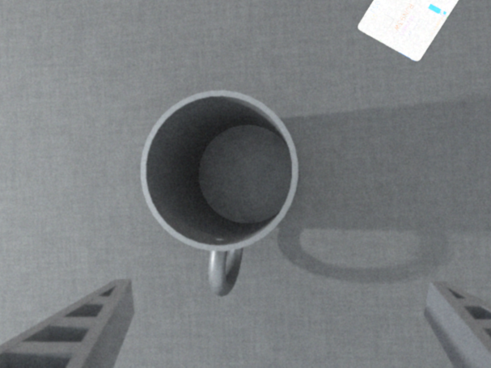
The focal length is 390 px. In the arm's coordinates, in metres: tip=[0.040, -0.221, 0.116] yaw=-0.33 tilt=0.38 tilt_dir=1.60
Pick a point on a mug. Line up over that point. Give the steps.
Mug: pixel (219, 176)
Where the gripper would land: (294, 227)
Offset right in the picture: about -0.060 m
Offset up in the picture: about 0.041 m
Picture right, in the arm's axes = (cos(yaw), sin(yaw)) = (cos(-0.33), sin(-0.33)) = (0.946, -0.324)
Picture up, in the arm's axes = (-sin(yaw), cos(yaw)) = (0.324, 0.946)
Move = offset right * picture right + offset up * picture up = -0.060 * (0.946, -0.324) + 0.041 * (0.324, 0.946) = (-0.043, 0.058) m
Goal = tip + move = (0.040, -0.221) + (-0.043, 0.058) = (-0.003, -0.163) m
Distance to move = sqrt((-0.043)^2 + 0.058^2) = 0.072 m
Already lined up (within 0.02 m)? 0.072 >= 0.02, so no
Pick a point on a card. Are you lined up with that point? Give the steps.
Card: pixel (411, 13)
Where the gripper would land: (294, 227)
Offset right in the picture: about 0.089 m
Offset up in the picture: about 0.168 m
Picture right, in the arm's axes = (cos(yaw), sin(yaw)) = (cos(-0.33), sin(-0.33)) = (0.946, -0.324)
Picture up, in the arm's axes = (-sin(yaw), cos(yaw)) = (0.324, 0.946)
Move = offset right * picture right + offset up * picture up = 0.089 * (0.946, -0.324) + 0.168 * (0.324, 0.946) = (0.139, 0.130) m
Goal = tip + move = (0.040, -0.221) + (0.139, 0.130) = (0.179, -0.091) m
Distance to move = sqrt(0.139^2 + 0.130^2) = 0.190 m
Lined up (within 0.02 m)? 0.190 >= 0.02, so no
